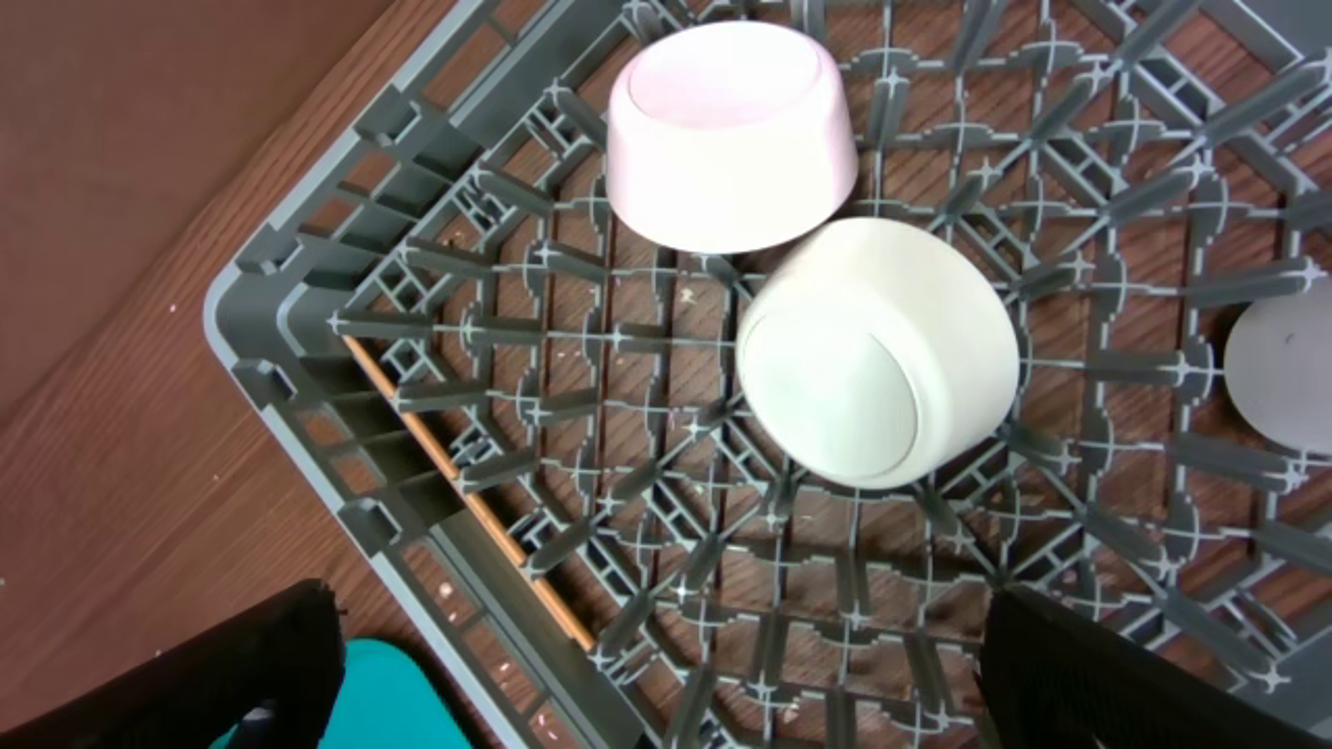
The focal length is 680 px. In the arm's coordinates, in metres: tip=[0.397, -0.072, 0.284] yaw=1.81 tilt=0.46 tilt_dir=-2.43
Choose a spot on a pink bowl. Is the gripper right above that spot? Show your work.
Pink bowl: at (733, 144)
Where the gripper would land: (765, 438)
Error right in the picture ≈ -0.011 m
Error up in the picture ≈ 0.120 m
Picture right, in the arm's axes = (cos(yaw), sin(yaw)) = (cos(1.81), sin(1.81)) = (-0.237, 0.972)
Picture up, in the arm's axes = (-sin(yaw), cos(yaw)) = (-0.972, -0.237)
Move = error right × picture right + error up × picture up = -0.011 × (-0.237, 0.972) + 0.120 × (-0.972, -0.237) = (-0.114, -0.039) m
Goal = tip + move = (0.397, -0.072) + (-0.114, -0.039) = (0.283, -0.111) m
Length of the move = √((-0.114)² + (-0.039)²) = 0.120 m
Lined up (within 0.02 m)? 0.120 ≥ 0.02, so no
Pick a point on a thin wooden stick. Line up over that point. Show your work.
Thin wooden stick: at (496, 527)
Where the gripper would land: (765, 438)
Error right in the picture ≈ -0.158 m
Error up in the picture ≈ -0.063 m
Picture right, in the arm's axes = (cos(yaw), sin(yaw)) = (cos(1.81), sin(1.81)) = (-0.237, 0.972)
Picture up, in the arm's axes = (-sin(yaw), cos(yaw)) = (-0.972, -0.237)
Move = error right × picture right + error up × picture up = -0.158 × (-0.237, 0.972) + (-0.063) × (-0.972, -0.237) = (0.099, -0.139) m
Goal = tip + move = (0.397, -0.072) + (0.099, -0.139) = (0.496, -0.211) m
Length of the move = √(0.099² + (-0.139)²) = 0.171 m
Already lined up (within 0.02 m)? 0.171 ≥ 0.02, so no
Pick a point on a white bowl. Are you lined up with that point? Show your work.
White bowl: at (877, 342)
Where the gripper would land: (765, 438)
Error right in the picture ≈ 0.043 m
Error up in the picture ≈ 0.042 m
Picture right, in the arm's axes = (cos(yaw), sin(yaw)) = (cos(1.81), sin(1.81)) = (-0.237, 0.972)
Picture up, in the arm's axes = (-sin(yaw), cos(yaw)) = (-0.972, -0.237)
Move = error right × picture right + error up × picture up = 0.043 × (-0.237, 0.972) + 0.042 × (-0.972, -0.237) = (-0.051, 0.032) m
Goal = tip + move = (0.397, -0.072) + (-0.051, 0.032) = (0.346, -0.040) m
Length of the move = √((-0.051)² + 0.032²) = 0.060 m
Lined up (within 0.02 m)? 0.060 ≥ 0.02, so no
